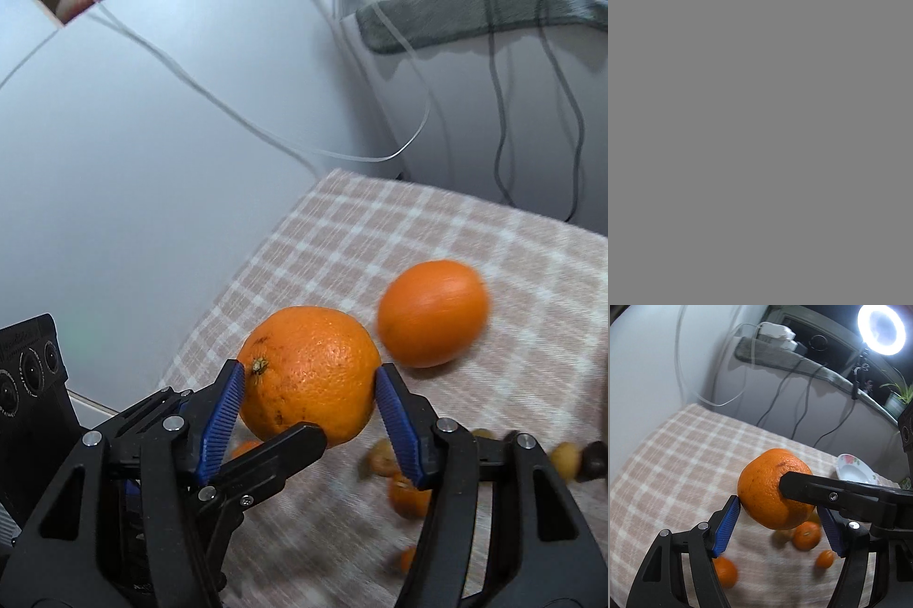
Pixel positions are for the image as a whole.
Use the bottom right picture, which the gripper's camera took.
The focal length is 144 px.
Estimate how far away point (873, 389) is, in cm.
94.8
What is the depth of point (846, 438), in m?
0.55
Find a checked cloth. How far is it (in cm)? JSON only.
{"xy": [665, 457], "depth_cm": 17.9}
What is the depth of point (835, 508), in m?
0.07
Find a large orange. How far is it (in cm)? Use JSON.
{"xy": [769, 489], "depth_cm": 10.1}
